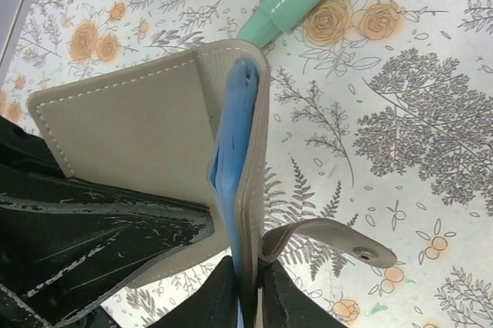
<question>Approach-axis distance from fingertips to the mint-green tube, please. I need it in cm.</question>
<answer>22.7 centimetres</answer>
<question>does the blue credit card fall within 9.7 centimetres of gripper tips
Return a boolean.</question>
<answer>true</answer>
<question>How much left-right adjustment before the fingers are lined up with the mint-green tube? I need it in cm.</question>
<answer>3.1 centimetres to the right</answer>
